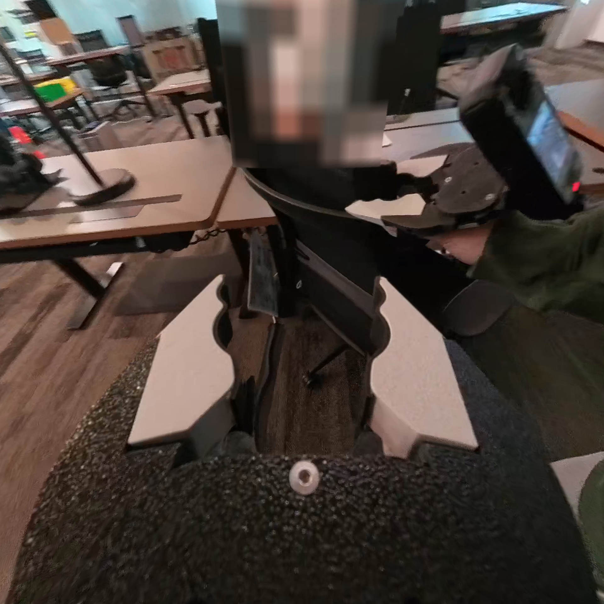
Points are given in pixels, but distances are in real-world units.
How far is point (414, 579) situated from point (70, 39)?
592.8 cm

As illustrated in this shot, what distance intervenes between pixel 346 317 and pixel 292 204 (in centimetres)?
47.7

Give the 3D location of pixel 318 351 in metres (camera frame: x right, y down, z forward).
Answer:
(0.080, 0.241, 1.227)

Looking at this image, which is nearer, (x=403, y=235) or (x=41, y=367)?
(x=403, y=235)

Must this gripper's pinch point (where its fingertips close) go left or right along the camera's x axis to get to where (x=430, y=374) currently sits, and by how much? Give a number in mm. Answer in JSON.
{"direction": "right", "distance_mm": 38}

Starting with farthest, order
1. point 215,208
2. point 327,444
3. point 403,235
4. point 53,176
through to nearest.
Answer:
point 53,176 > point 327,444 > point 215,208 > point 403,235

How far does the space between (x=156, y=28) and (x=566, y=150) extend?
21.245ft

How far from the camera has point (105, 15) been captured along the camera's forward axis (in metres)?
4.31

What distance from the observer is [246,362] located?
4.057 ft

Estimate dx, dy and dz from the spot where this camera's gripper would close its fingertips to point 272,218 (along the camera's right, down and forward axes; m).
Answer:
(-0.092, -0.246, 0.638)

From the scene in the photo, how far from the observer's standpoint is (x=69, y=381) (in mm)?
1292

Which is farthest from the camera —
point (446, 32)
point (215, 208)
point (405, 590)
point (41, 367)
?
point (446, 32)

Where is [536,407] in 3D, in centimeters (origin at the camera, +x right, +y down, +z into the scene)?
(89.2, 40.3, 96.4)

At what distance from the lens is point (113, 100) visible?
4.71m

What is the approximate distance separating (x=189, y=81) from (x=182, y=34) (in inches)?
125.26

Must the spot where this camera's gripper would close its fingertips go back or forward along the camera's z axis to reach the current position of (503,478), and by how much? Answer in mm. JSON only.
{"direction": "back", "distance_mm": 99}

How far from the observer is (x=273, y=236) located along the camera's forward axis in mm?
1101

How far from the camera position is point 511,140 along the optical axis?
15.6 cm

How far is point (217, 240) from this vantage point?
191.0cm

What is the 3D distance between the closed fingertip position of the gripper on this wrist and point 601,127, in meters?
1.32

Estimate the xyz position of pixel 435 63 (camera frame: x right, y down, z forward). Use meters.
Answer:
(0.443, -0.795, 0.843)

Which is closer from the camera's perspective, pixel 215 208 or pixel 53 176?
pixel 215 208

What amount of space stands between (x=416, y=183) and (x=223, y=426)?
11.33 inches

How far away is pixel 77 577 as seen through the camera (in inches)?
1.53

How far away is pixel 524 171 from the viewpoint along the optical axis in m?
0.17

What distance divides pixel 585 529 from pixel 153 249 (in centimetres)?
116.4
